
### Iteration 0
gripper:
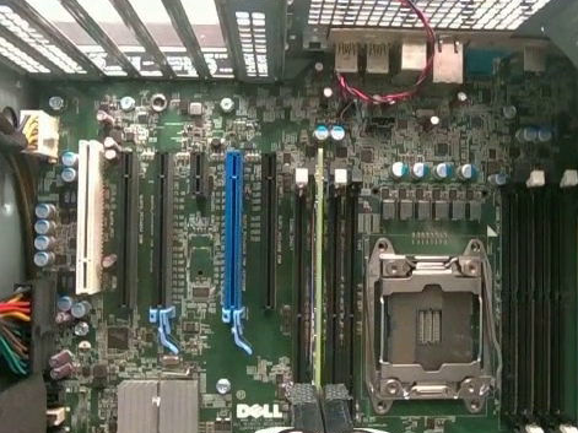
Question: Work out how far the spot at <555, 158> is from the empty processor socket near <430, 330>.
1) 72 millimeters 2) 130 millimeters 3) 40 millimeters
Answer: 2

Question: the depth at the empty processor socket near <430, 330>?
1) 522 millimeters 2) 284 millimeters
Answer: 2


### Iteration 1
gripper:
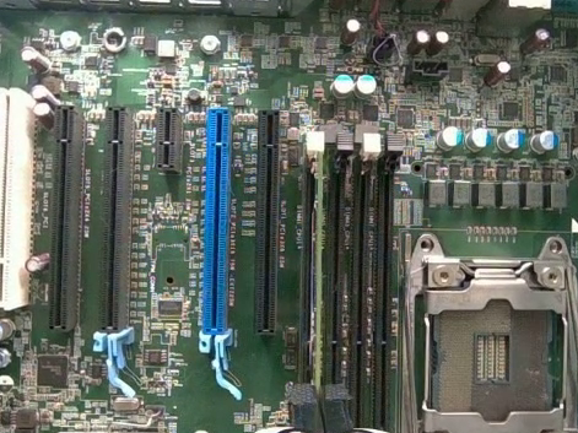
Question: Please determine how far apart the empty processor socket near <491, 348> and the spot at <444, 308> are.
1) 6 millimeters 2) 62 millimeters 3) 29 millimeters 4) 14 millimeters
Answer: 3


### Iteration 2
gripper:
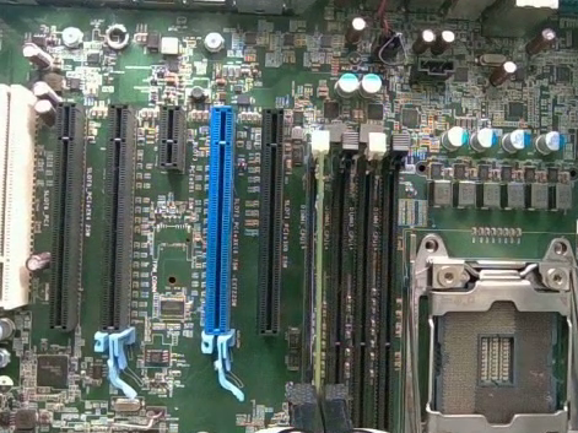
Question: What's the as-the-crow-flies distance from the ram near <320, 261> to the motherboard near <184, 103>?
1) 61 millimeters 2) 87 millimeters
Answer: 2

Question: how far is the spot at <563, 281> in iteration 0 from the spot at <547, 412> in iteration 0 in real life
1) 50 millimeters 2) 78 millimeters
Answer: 2

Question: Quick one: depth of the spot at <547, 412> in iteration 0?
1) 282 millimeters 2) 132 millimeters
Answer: 1


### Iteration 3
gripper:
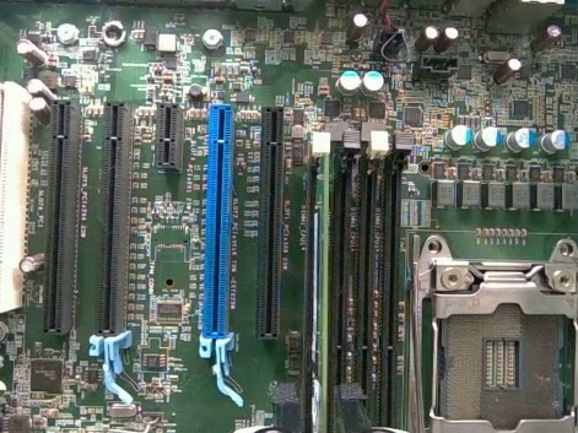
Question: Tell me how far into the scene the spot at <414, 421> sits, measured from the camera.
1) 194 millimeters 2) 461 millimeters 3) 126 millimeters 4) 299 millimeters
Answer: 1

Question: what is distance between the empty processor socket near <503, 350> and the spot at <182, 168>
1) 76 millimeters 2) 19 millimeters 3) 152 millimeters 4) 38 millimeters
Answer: 3

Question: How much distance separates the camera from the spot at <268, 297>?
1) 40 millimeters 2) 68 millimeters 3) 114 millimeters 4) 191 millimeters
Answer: 4

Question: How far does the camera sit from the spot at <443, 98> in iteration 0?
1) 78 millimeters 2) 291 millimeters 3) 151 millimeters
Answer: 2

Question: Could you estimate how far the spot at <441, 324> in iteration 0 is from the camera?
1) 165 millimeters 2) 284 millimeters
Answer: 2

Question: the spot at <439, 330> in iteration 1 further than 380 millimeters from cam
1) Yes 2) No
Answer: 2

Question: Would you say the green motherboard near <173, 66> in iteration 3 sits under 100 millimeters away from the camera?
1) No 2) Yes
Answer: 1

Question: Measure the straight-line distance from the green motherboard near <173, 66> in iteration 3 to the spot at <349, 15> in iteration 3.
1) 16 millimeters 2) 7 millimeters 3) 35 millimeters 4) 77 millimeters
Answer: 4

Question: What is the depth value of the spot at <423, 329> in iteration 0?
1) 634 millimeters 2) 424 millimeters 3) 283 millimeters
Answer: 3

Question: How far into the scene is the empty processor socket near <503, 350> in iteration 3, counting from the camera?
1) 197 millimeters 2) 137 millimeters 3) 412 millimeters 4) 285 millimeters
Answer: 1

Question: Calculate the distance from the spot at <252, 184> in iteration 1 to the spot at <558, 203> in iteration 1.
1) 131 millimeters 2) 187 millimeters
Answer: 1

